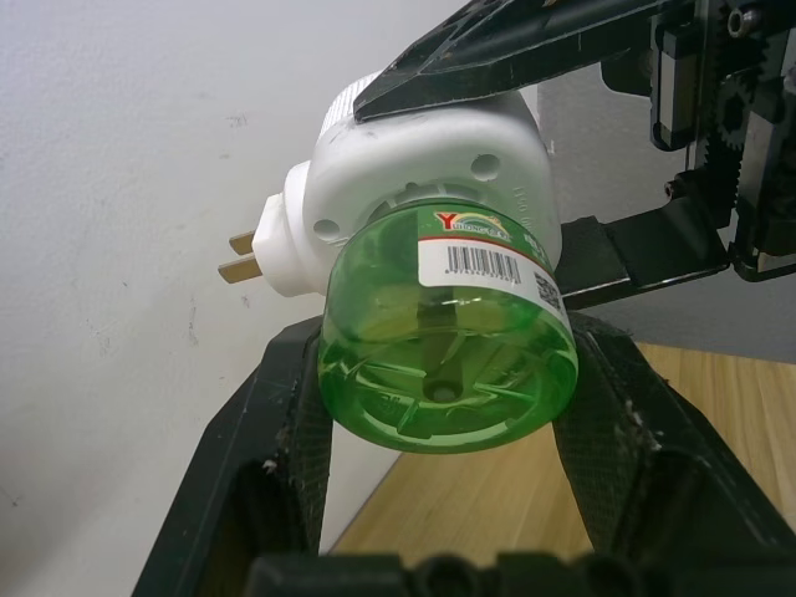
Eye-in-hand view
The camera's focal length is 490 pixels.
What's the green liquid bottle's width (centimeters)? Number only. 3.6
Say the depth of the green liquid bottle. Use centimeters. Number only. 7.0
